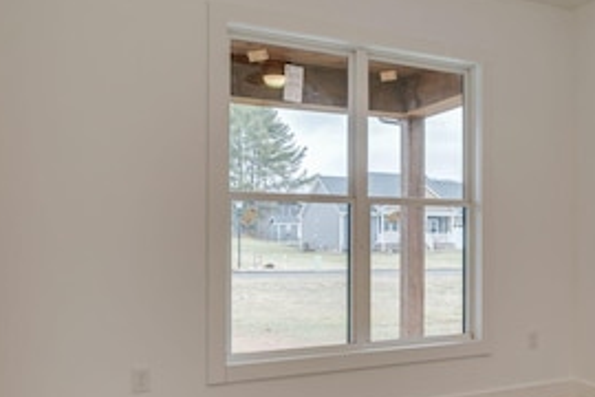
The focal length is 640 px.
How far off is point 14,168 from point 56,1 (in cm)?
79

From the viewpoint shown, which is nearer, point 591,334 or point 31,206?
point 31,206

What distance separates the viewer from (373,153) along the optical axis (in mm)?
3903

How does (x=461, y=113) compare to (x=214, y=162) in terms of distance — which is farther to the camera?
(x=461, y=113)

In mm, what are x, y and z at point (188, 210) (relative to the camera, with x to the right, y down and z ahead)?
(-514, 71, 3447)

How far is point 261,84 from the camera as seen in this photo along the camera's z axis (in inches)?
147

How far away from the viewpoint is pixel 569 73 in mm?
4269

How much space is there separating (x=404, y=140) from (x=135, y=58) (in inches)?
61.7

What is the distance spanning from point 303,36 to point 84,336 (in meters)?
1.90

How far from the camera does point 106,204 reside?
3.33m

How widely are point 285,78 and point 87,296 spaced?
1.54m

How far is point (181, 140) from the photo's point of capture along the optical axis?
346 cm

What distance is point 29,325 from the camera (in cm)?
319

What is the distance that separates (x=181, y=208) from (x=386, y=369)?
1.45 metres

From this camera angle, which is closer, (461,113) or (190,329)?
(190,329)

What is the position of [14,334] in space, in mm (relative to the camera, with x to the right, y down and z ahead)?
(-1207, 614, 3168)

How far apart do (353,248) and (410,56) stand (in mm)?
1232

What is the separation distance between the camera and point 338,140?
3860 millimetres

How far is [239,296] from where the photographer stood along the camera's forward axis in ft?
11.7

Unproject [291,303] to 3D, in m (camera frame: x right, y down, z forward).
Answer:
(-0.01, 0.59, 3.66)

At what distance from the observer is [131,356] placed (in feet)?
10.8
